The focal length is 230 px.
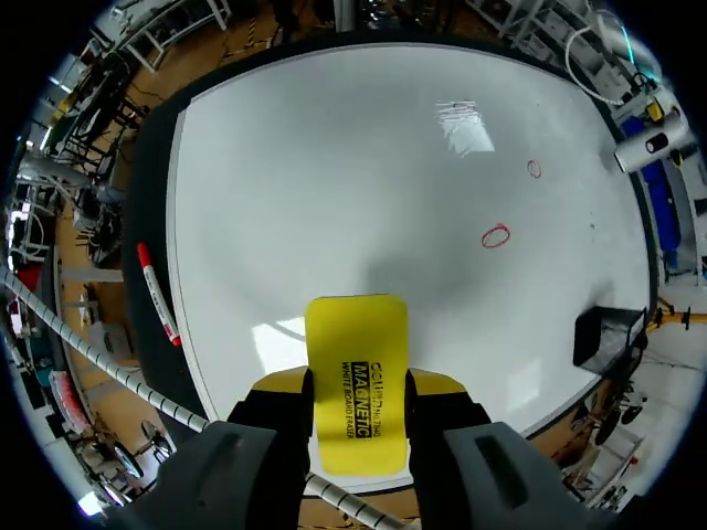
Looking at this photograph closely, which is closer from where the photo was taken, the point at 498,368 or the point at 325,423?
the point at 325,423

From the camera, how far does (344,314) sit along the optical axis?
0.108 meters

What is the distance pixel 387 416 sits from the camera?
102mm

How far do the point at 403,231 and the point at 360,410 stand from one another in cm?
15.3

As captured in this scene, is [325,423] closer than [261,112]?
Yes

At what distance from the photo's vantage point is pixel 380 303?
0.355 feet

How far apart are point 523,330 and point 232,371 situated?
12.29 inches

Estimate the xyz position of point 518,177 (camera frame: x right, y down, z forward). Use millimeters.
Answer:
(186, -109, 209)

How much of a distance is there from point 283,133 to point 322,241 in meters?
0.132

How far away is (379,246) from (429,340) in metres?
0.098

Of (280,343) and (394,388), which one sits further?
(280,343)

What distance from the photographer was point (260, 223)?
0.206m

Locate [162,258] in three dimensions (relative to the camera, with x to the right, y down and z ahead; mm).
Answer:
(-239, -14, 209)

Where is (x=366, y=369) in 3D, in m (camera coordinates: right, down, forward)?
(0.003, 0.048, 0.106)

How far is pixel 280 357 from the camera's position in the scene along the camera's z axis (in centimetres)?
20.1

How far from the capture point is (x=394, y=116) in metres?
0.212

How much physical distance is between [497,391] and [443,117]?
0.314 meters

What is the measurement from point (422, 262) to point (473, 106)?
0.218 m

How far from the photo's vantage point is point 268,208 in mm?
207

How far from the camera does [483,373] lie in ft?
0.655

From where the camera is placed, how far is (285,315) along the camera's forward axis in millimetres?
203
